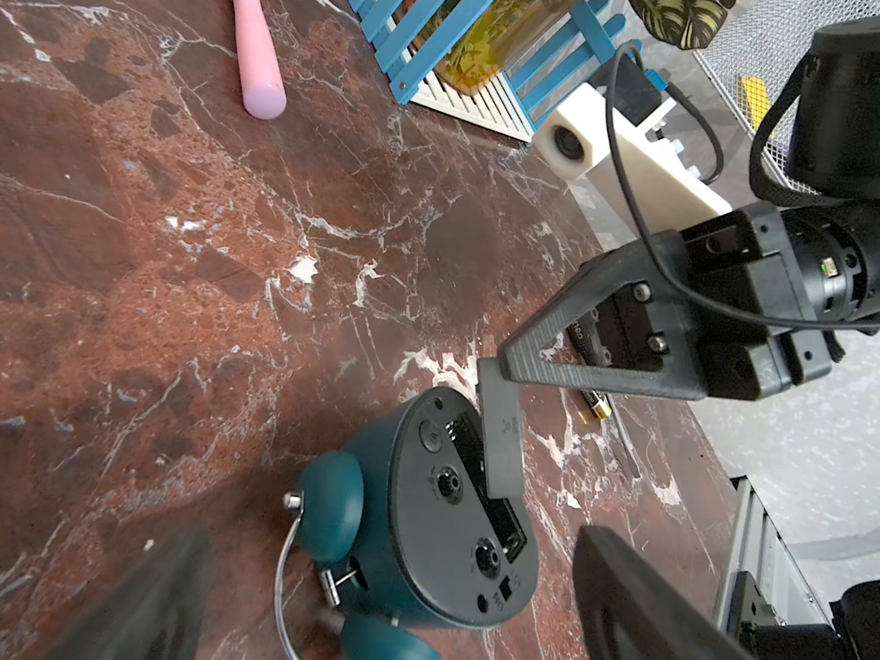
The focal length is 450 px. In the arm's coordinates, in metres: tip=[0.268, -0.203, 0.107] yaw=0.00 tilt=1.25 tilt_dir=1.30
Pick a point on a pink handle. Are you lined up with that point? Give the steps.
Pink handle: pixel (259, 71)
Spot straight below the gripper: (204, 605)
Offset right in the picture ≈ -0.044 m (as if seen from straight overhead; perspective puts the point's pixel right of the landing spot)
Offset up in the picture ≈ 0.249 m
Picture right, in the arm's axes = (cos(yaw), sin(yaw)) = (cos(0.00), sin(0.00)) = (1.000, 0.000)
Picture up, in the arm's axes = (-sin(yaw), cos(yaw)) = (0.000, 1.000)
Move = offset right × picture right + offset up × picture up = -0.044 × (1.000, 0.000) + 0.249 × (0.000, 1.000) = (-0.044, 0.249) m
Target = tip + move = (0.268, -0.203) + (-0.044, 0.249) = (0.224, 0.046) m
Length of the move = √((-0.044)² + 0.249²) = 0.253 m
Lined up (within 0.02 m)? 0.253 ≥ 0.02, so no
